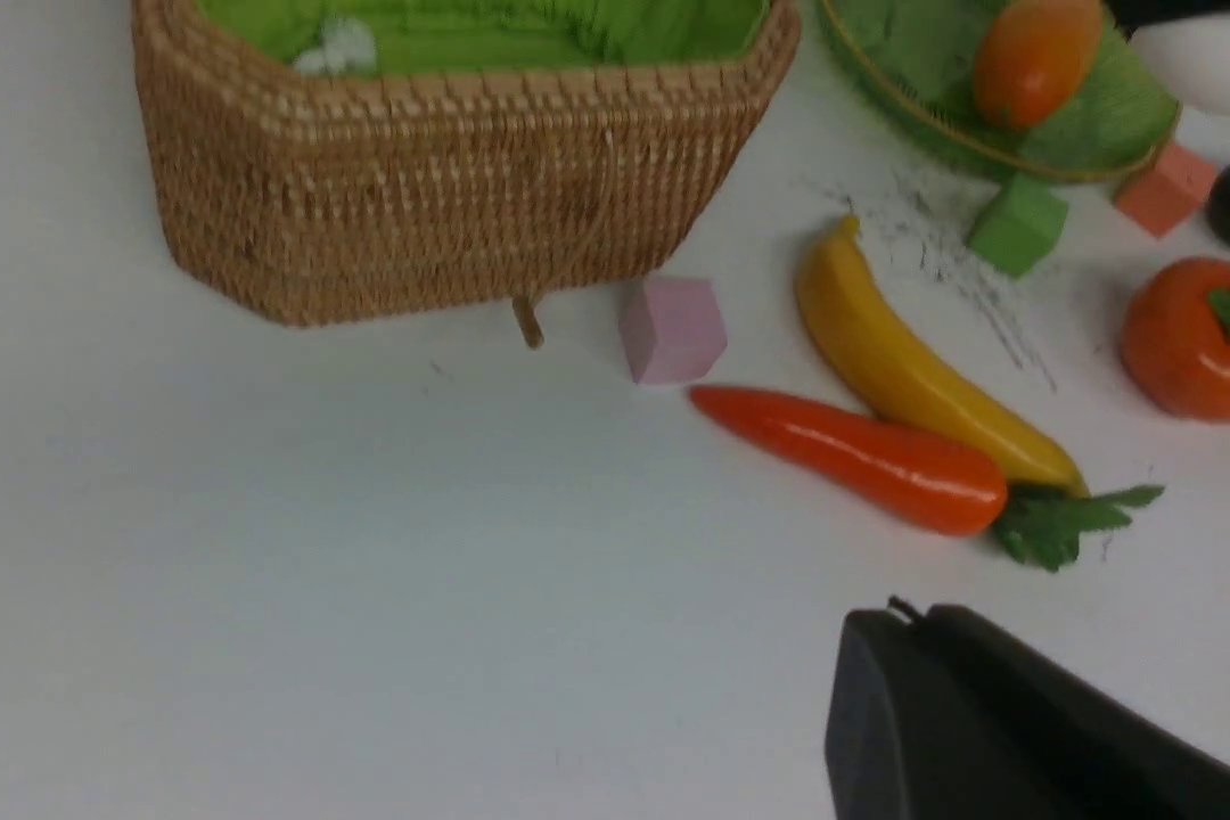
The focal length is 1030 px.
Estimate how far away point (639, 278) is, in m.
0.528
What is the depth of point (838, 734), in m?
0.114
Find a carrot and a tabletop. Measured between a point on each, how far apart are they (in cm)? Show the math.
Carrot: at (854, 456), depth ≈ 46.8 cm
Tabletop: at (228, 591), depth ≈ 40.2 cm
Gap across the image ≈ 27.1 cm
Depth gap = 46.8 - 40.2 = 6.6 cm
Distance = √(gap across the image² + depth gap²) = √(27.1² + 6.6²) = 27.9 cm
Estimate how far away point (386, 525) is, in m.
0.432
